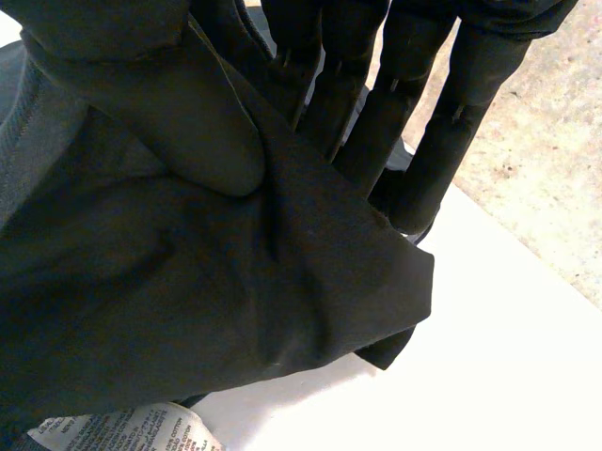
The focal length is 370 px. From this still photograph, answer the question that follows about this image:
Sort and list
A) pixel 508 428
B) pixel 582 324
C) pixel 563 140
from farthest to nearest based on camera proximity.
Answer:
pixel 563 140 → pixel 582 324 → pixel 508 428

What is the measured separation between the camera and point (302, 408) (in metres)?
0.178

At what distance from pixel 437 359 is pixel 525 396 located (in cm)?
8.7

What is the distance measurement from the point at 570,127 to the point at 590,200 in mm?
113

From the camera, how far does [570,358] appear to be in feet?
1.216

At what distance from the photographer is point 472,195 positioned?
2.108 feet

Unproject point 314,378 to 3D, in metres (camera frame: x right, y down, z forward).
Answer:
(0.009, 0.082, 0.194)

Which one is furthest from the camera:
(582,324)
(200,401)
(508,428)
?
(582,324)

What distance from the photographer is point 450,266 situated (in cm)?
37.8

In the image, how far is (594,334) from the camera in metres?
0.464

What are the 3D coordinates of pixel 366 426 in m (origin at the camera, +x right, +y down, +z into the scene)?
(0.035, 0.105, 0.189)

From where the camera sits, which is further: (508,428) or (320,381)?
(508,428)

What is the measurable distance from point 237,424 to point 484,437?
0.164 meters

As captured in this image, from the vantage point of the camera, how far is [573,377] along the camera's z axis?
343mm

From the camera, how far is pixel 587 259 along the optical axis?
0.564m

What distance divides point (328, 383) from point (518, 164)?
0.552m

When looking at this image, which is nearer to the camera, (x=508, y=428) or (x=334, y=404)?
(x=334, y=404)

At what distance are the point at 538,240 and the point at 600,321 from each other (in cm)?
14.1

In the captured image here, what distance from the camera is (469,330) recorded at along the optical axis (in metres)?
0.306

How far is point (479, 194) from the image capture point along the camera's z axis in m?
0.636

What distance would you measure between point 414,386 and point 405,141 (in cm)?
54.7

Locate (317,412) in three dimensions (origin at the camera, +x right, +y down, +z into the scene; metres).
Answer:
(0.010, 0.093, 0.180)
